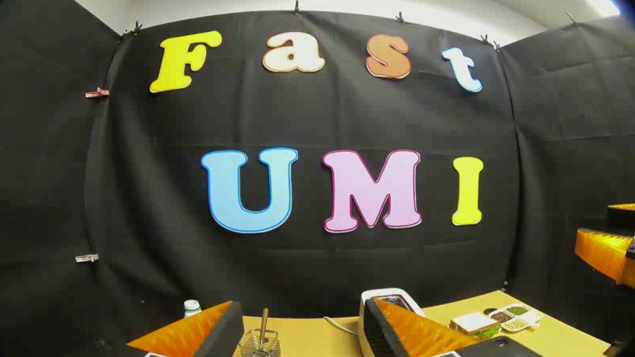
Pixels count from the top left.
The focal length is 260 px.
- I want to know how far the spot at (386, 228) is from the camera. (Unit: cm) Roughly is fine.
- Roughly 89 centimeters
- So how far away from us is the spot at (247, 152) in this picture, in cm? Roughly is fine.
- Roughly 85 centimeters
- the spot at (425, 17) further from lens than the spot at (175, 304)
Reply YES or NO.
- YES
- So how far is the spot at (247, 152) from the spot at (175, 304), in cm? Roughly is fine.
- Roughly 71 centimeters
- From this vantage point, how far off is the spot at (277, 121), in cm? Roughly is fine.
- Roughly 87 centimeters
- At what distance from the camera does the spot at (375, 179) appear, in cm? Roughly is fine.
- Roughly 89 centimeters
